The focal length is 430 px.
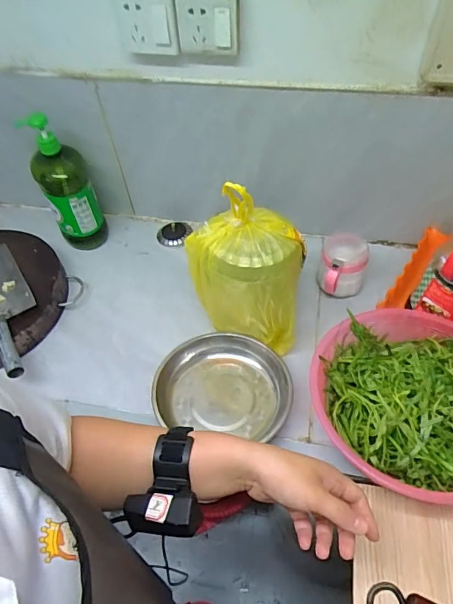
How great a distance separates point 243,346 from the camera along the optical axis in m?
0.729

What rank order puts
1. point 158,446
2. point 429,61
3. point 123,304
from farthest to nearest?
point 123,304 → point 429,61 → point 158,446

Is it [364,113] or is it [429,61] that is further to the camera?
[364,113]

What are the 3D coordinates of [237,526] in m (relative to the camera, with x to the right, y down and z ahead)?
(0.035, 0.695, 1.339)

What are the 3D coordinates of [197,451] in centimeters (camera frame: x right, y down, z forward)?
(-2.9, 14.6, 42.3)

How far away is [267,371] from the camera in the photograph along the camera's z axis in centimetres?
71.6

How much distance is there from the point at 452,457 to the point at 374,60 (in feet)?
1.840

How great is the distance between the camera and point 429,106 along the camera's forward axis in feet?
2.199

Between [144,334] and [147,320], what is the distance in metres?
0.031

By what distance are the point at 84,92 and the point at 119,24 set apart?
0.510ft

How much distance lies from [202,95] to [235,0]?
16.5cm

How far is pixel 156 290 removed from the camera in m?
0.878

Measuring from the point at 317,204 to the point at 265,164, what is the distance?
13.4 cm

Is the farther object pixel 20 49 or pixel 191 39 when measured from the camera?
pixel 20 49

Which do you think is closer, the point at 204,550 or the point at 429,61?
the point at 429,61

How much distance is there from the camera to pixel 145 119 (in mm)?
799

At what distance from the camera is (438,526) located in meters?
0.578

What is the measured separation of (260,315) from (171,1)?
1.545ft

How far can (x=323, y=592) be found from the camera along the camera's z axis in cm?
120.6

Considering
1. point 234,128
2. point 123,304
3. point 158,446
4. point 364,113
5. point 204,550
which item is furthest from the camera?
point 204,550

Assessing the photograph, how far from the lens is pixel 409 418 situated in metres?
0.564

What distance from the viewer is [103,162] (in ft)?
2.918

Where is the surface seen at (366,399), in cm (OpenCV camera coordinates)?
(19.7, 13.7, 60.6)
